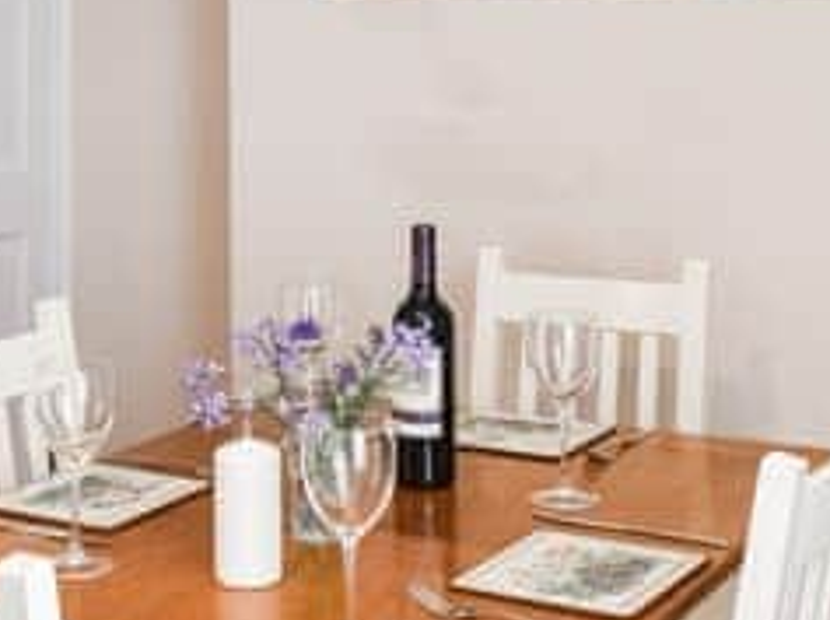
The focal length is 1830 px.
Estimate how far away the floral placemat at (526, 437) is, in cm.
251.5
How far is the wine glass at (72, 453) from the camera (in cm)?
197.9
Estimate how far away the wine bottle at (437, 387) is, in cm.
225.0
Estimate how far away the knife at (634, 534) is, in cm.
205.7
